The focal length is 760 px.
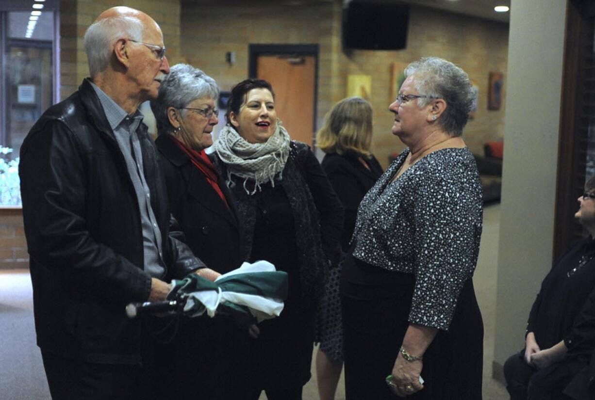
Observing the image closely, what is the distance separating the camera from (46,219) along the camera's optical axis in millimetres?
1698

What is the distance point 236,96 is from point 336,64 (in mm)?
6863

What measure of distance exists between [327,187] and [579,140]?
4.17 ft

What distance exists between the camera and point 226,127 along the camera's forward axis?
9.82ft

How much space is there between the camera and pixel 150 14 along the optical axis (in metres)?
6.93

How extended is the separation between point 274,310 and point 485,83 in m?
12.5

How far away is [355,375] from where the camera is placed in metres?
2.31

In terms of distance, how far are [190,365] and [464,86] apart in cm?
121

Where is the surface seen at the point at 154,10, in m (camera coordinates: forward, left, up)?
(7.02, 1.32, 1.75)

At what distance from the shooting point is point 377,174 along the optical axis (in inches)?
151

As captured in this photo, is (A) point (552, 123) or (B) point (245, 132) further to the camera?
(A) point (552, 123)

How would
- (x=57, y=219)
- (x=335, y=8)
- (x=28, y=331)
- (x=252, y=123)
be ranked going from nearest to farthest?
(x=57, y=219) → (x=252, y=123) → (x=28, y=331) → (x=335, y=8)

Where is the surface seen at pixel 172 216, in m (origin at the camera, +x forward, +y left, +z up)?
(2.46, 0.40, -0.05)

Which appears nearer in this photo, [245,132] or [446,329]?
[446,329]

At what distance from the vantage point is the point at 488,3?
1099 centimetres

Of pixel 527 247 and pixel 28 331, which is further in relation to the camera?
pixel 28 331

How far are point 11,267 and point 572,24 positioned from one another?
5.06 m

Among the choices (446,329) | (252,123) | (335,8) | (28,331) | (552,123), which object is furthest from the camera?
(335,8)

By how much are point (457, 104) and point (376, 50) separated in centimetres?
796

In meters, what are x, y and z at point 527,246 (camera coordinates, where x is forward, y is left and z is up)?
(3.74, -1.13, -0.23)

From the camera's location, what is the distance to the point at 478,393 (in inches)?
90.2

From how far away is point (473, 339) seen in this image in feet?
7.34

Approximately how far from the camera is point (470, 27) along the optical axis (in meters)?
12.9
